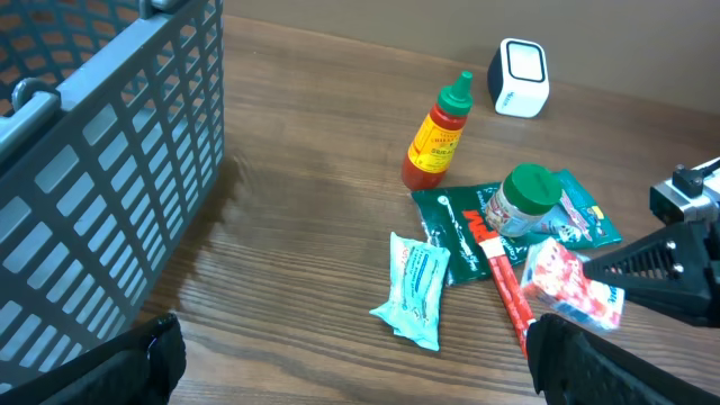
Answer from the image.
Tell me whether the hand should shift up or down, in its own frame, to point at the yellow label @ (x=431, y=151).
Down.

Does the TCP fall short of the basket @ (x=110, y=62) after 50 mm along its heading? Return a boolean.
True

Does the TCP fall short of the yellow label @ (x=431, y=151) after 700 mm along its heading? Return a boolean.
False

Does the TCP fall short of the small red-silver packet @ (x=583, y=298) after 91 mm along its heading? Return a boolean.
True

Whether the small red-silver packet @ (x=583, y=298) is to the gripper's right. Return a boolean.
True

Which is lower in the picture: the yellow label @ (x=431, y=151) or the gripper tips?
The gripper tips.

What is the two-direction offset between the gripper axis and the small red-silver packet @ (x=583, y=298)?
Right: 17.8 cm, down: 12.4 cm.

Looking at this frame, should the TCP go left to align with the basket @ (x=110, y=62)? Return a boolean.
True

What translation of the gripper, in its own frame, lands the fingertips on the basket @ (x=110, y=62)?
Left: 13.1 cm, up: 5.5 cm, forward: 13.1 cm.

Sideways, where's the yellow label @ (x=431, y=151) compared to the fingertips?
Right: 8.9 cm.

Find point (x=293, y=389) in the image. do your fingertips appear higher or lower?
Higher.

